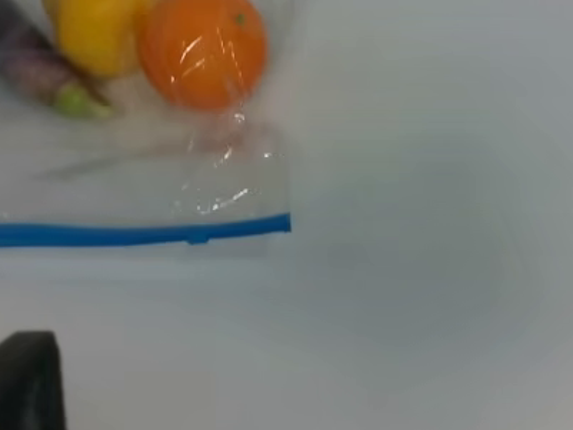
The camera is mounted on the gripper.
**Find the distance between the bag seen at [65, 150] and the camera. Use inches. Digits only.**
20.6

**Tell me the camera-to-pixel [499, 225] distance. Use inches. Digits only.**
18.1

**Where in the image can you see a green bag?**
Not in frame

